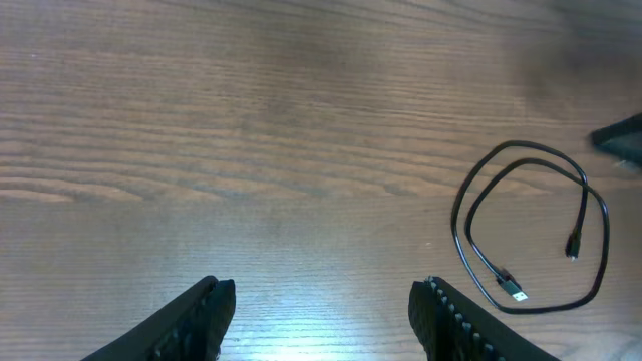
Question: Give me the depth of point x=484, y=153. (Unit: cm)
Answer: 37.2 cm or so.

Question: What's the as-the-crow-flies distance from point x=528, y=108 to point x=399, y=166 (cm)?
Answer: Somewhere around 17.8 cm.

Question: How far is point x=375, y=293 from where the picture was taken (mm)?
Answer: It's roughly 343 mm from the lens.

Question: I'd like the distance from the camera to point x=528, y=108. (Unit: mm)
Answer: Roughly 384 mm from the viewpoint.

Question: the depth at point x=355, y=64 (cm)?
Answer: It's about 35.2 cm away.

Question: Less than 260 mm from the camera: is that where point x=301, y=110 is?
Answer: No

